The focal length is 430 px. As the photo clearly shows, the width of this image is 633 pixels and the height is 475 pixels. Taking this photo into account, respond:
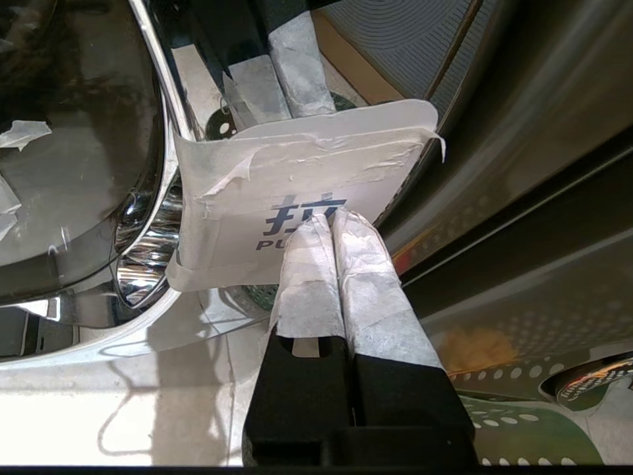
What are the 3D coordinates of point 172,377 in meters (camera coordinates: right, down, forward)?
(-0.225, 0.217, 0.651)

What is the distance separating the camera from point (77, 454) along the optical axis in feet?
1.871

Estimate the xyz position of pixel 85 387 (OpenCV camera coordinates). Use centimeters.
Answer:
(-34.0, 22.1, 60.7)

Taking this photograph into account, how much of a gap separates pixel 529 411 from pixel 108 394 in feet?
1.842

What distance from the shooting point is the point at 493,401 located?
44.6cm

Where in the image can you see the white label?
[294, 184]

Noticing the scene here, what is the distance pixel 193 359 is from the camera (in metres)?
0.668

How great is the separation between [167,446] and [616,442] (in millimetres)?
841

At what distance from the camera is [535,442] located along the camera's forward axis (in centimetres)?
50.1

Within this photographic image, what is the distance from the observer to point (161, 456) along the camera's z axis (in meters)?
0.603

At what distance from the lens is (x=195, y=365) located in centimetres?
66.7

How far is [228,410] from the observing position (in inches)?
25.92

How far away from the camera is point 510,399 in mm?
429
